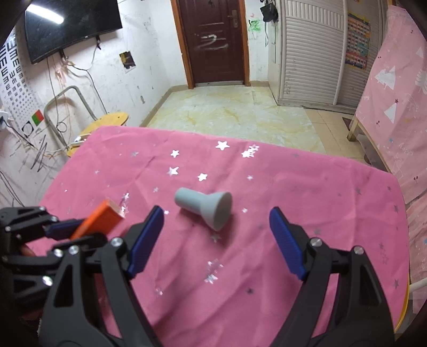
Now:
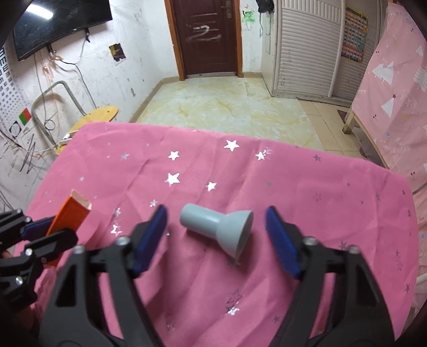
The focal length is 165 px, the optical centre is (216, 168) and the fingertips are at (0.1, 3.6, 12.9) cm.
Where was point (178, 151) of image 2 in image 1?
[178, 150]
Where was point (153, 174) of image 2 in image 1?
[157, 167]
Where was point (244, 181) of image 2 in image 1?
[230, 174]
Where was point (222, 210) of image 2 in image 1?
[207, 193]
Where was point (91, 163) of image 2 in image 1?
[105, 159]
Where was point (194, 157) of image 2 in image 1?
[191, 154]
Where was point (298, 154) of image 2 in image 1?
[279, 152]
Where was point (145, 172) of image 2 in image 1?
[151, 166]
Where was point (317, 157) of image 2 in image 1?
[297, 155]
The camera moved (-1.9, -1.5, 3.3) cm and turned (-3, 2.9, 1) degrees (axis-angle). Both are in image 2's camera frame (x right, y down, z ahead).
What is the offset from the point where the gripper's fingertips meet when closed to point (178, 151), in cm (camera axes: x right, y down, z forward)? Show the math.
Same point in image 1: (178, 150)
Lens distortion: too large to triangulate
Estimated depth ≈ 17.0 cm
Right of the camera = (x - centre x) · depth / focal length = (178 - 216) · 17.0 / 165 = -3.9 cm
Down from the camera = (y - centre y) · depth / focal length = (151 - 168) · 17.0 / 165 = -1.8 cm
From the fingertips = (right, down, depth) - fingertips = (-3.9, -1.8, 17.0) - (0.1, 3.6, 12.9) = (-4.0, -5.4, 4.1) cm
Is that point where the fingertips would close? no
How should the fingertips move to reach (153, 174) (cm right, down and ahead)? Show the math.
Same point in image 1: (157, 167)
Lens distortion: small
Without the rotation = (157, 167) rotated by (3, -2.9, -1) degrees = (147, 159)
Shift in y = 159 - 174 = -15 px
Pixels from centre = 159 - 168 = -9 px
Depth = (focal length · move down - pixels from centre · move ahead) / shift = (165 · (-1.5) - (-9) · 3.3) / (-15) = (-247.5 - (-29.7)) / (-15) = -217.8 / (-15) = 14.5 cm
Right of the camera ≈ -5.9 cm
Down from the camera ≈ 0.6 cm
From the fingertips = (right, down, depth) - fingertips = (-5.9, 0.6, 14.5) - (0.1, 3.6, 12.9) = (-6.0, -3.0, 1.6) cm
Is that point where the fingertips would close? no
